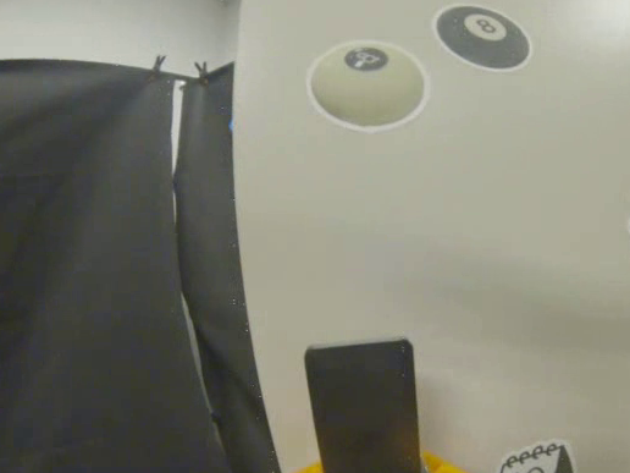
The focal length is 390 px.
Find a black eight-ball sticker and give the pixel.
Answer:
(482,38)

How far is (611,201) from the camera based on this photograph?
0.155 m

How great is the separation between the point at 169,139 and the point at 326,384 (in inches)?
45.06

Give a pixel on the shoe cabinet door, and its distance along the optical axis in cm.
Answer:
[513,264], 15.3 cm

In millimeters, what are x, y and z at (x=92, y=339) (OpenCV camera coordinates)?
(-509, 230, 749)

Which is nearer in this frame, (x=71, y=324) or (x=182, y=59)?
(x=71, y=324)

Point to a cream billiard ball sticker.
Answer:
(366, 84)

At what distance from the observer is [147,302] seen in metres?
0.892

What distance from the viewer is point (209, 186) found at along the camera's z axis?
1073 millimetres

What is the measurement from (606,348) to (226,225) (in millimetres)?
974

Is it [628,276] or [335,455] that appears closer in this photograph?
[335,455]

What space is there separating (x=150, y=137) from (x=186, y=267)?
0.448 m

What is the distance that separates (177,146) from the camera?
44.93 inches

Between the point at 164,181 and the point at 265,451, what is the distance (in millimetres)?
910

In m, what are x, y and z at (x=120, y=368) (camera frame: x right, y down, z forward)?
(-0.461, 0.316, 0.775)

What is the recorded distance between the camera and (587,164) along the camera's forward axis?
0.159m

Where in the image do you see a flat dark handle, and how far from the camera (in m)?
[365,458], 0.102 m

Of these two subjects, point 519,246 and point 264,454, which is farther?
point 264,454

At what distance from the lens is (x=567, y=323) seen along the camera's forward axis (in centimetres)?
14.7

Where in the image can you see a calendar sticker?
(534,471)

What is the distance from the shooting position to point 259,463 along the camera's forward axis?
919 mm

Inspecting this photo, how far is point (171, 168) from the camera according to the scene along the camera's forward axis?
110.9 cm
